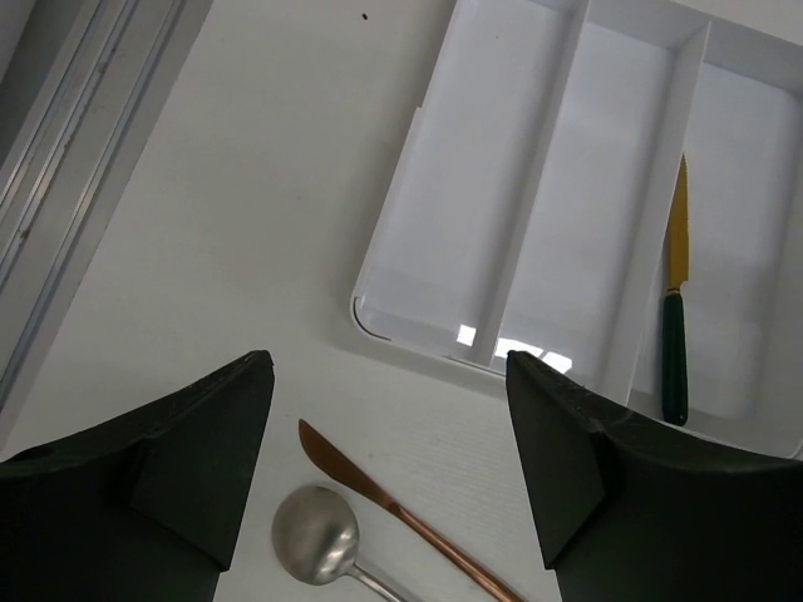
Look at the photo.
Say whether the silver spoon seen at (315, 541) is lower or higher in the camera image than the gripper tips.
lower
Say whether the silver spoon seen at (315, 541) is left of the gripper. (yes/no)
yes
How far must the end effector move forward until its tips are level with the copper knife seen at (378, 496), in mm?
~14 millimetres
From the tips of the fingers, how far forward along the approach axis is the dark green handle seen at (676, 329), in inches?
~3.9 inches
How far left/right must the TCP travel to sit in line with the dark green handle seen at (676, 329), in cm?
17.7 centimetres right
